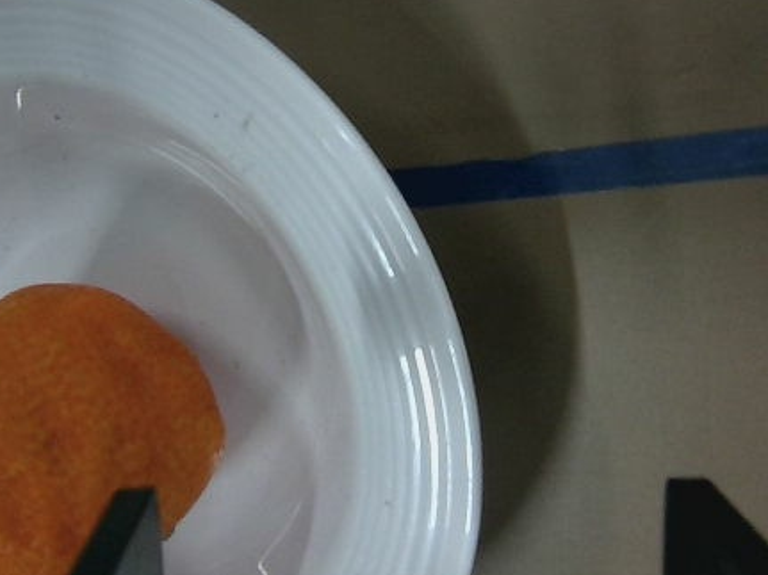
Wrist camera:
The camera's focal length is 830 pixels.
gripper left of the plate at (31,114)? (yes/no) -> no
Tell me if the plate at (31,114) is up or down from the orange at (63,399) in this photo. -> up
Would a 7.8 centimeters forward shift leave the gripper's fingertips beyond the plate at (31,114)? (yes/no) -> yes
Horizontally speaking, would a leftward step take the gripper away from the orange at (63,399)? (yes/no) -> no
